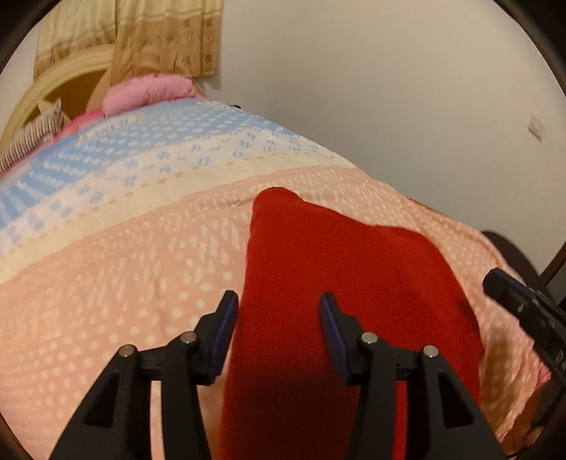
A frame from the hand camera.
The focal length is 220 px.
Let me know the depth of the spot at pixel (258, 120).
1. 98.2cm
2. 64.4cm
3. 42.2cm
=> 2.
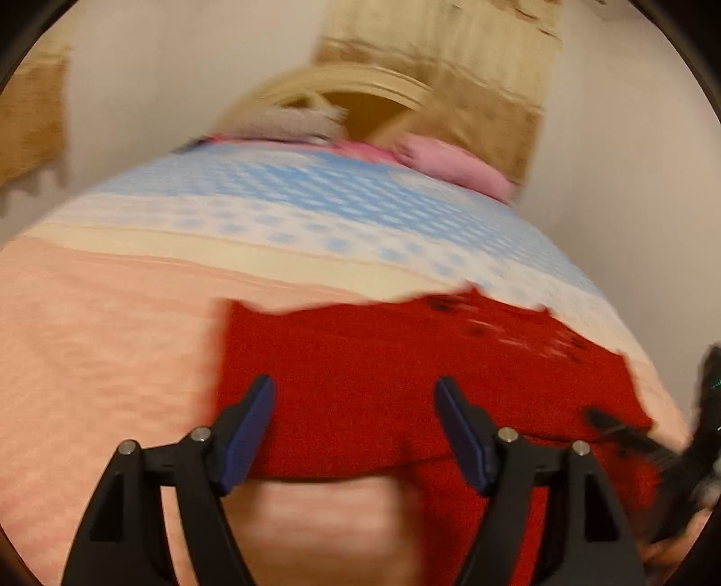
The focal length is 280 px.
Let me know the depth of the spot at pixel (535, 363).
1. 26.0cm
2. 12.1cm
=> 1.
